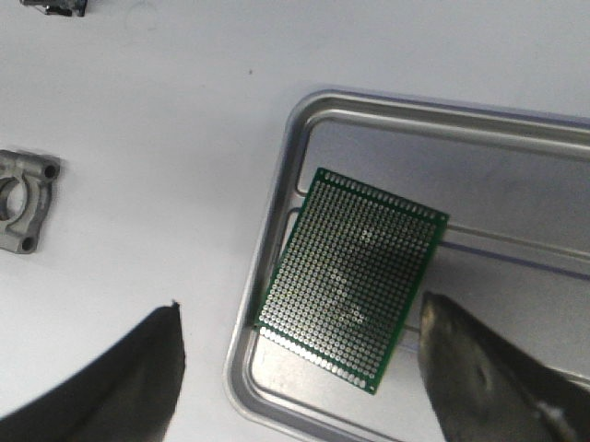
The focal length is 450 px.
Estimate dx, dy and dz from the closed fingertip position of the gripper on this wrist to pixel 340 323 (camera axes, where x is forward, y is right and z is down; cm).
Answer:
(8.1, 1.8, 1.7)

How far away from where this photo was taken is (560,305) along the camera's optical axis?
0.574 ft

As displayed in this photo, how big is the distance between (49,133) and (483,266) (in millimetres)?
240

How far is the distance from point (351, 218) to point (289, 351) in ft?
0.216

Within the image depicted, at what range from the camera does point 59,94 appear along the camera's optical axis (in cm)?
26.4

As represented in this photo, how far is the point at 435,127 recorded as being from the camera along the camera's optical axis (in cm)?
19.7

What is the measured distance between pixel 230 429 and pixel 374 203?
123 millimetres

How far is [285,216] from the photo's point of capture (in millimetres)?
211

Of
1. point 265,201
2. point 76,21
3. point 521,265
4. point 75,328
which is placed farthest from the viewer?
point 76,21

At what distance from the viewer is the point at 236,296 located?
0.217 meters

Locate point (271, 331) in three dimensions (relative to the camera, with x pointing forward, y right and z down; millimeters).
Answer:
(206, -9, 55)

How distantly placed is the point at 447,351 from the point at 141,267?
176 millimetres

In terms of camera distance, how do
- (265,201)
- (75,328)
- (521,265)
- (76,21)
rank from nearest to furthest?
1. (521,265)
2. (265,201)
3. (75,328)
4. (76,21)

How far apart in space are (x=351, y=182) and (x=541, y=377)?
13.4cm

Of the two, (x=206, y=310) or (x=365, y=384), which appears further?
(x=206, y=310)

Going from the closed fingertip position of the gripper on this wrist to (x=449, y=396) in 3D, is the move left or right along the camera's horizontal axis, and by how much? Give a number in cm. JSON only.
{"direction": "right", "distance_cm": 3.1}

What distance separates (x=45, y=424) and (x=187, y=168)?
0.175 meters

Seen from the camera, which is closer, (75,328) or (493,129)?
(493,129)

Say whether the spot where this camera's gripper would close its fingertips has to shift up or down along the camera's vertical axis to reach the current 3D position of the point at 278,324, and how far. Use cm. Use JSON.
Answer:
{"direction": "down", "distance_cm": 2.0}

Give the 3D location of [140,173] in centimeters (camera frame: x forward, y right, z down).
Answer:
(24.1, -8.0, -2.0)

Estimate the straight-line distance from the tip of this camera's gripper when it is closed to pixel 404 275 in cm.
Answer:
8.7

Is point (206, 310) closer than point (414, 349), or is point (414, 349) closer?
point (414, 349)

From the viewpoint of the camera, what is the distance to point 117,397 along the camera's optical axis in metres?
0.079

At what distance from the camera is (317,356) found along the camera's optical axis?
0.199m

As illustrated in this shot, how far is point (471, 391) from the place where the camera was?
0.087 meters

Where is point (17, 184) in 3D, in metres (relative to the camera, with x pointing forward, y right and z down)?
(0.260, -0.156, -0.015)

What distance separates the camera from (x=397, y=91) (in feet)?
0.674
